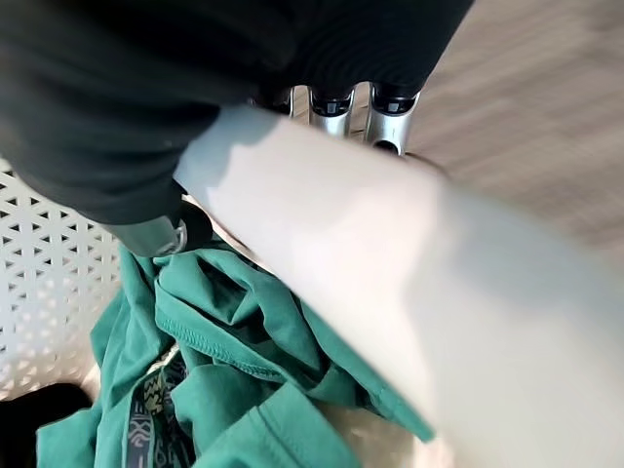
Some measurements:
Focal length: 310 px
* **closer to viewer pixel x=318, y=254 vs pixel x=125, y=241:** pixel x=318, y=254
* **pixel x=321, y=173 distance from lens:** 0.07 m
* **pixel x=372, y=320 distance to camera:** 0.06 m
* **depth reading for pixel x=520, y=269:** 0.05 m
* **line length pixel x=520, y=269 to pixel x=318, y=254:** 0.04 m
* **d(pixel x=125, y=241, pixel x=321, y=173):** 0.06 m
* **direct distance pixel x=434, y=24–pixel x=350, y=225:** 0.04 m
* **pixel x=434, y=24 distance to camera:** 0.06 m
